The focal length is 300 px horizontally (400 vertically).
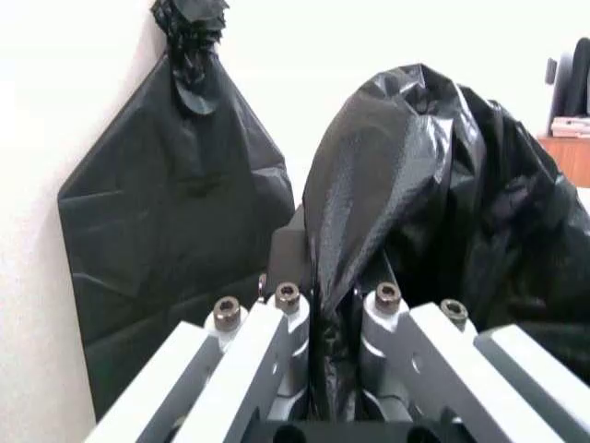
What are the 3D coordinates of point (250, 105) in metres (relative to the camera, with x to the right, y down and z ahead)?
(-0.063, -0.130, 0.438)

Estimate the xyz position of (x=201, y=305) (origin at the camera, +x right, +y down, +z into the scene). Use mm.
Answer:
(-126, 83, 410)

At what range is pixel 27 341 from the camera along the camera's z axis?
311 mm

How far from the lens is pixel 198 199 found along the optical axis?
0.39m

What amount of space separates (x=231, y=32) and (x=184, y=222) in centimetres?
20.7

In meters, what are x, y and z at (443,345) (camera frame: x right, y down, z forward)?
(0.034, 0.021, 0.068)

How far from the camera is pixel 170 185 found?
14.48 inches

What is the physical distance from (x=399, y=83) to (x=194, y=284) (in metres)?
0.34

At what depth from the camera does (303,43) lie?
1.626 ft

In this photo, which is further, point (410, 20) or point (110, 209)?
point (410, 20)

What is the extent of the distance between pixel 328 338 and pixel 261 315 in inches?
1.09

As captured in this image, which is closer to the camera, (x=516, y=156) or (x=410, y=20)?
(x=516, y=156)

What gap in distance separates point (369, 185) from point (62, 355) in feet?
1.26

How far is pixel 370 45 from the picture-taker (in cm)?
60.3

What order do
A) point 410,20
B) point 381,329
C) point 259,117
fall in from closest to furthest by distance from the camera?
1. point 381,329
2. point 259,117
3. point 410,20

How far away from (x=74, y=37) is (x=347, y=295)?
357 millimetres

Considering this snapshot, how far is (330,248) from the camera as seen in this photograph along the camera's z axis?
10.4 cm

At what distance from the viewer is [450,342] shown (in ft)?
0.23

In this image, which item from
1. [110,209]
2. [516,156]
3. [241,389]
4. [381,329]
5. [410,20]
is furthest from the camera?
[410,20]

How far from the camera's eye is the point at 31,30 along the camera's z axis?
28.5 centimetres

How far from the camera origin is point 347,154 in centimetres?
11.1

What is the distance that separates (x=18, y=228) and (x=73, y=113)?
0.331 ft
